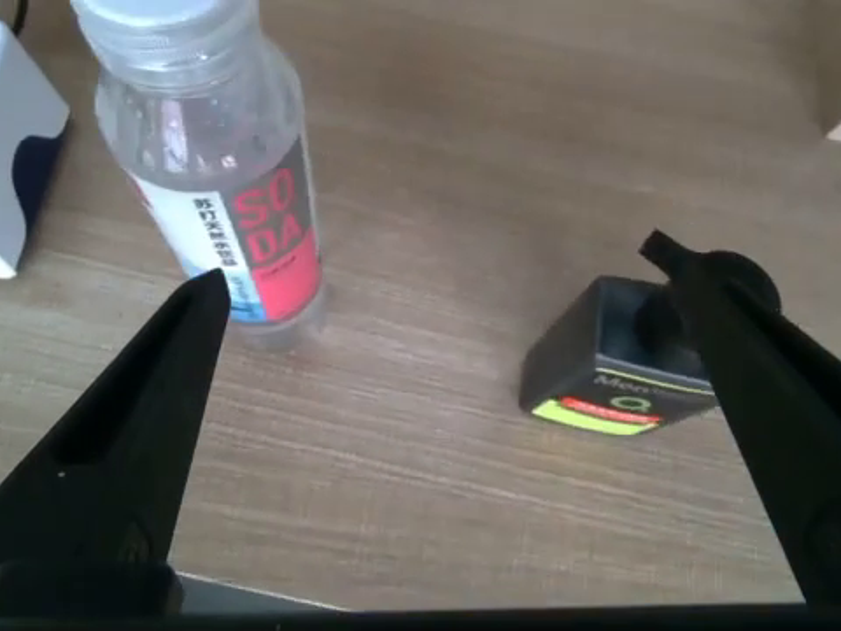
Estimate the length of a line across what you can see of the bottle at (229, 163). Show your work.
True size ≈ 5.3 cm
Opposite edges: (136, 183), (305, 147)
Size in pixels = √((305 − 136)² + (183 − 147)²) = 173 px
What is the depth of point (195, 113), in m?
0.161
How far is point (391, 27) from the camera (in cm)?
39.1
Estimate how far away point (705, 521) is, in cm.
29.6
